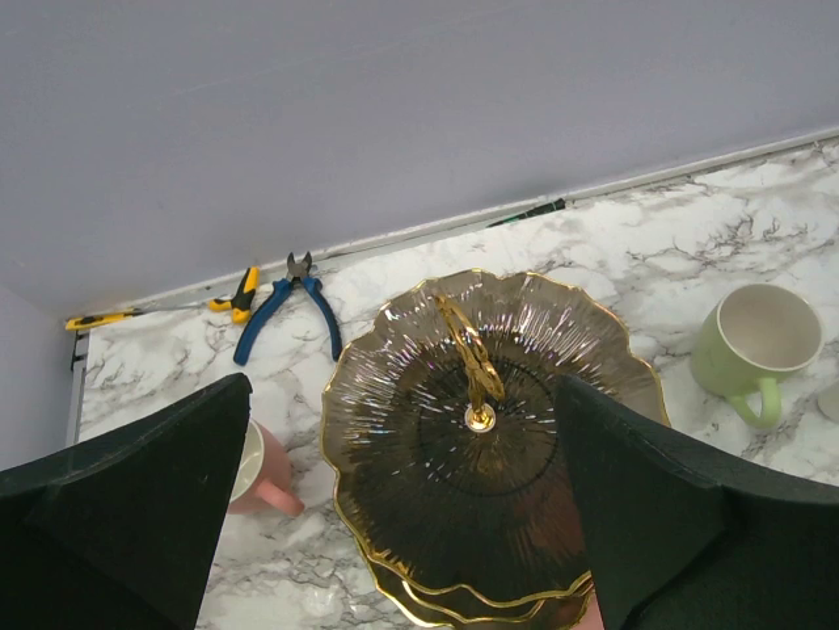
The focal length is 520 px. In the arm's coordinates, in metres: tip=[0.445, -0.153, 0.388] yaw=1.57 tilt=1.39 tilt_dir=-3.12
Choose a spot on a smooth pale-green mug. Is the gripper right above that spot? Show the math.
Smooth pale-green mug: pixel (762, 335)
Where the gripper would land: (434, 476)
Offset right in the picture ≈ 0.285 m
Offset up in the picture ≈ 0.158 m
Picture right, in the arm's axes = (cos(yaw), sin(yaw)) = (cos(1.57), sin(1.57)) = (0.001, 1.000)
Picture up, in the arm's axes = (-sin(yaw), cos(yaw)) = (-1.000, 0.001)
Move = offset right × picture right + offset up × picture up = 0.285 × (0.001, 1.000) + 0.158 × (-1.000, 0.001) = (-0.158, 0.285) m
Target = tip + move = (0.445, -0.153) + (-0.158, 0.285) = (0.287, 0.132) m
Length of the move = √((-0.158)² + 0.285²) = 0.326 m
Lined up (within 0.02 m)? 0.326 ≥ 0.02, so no
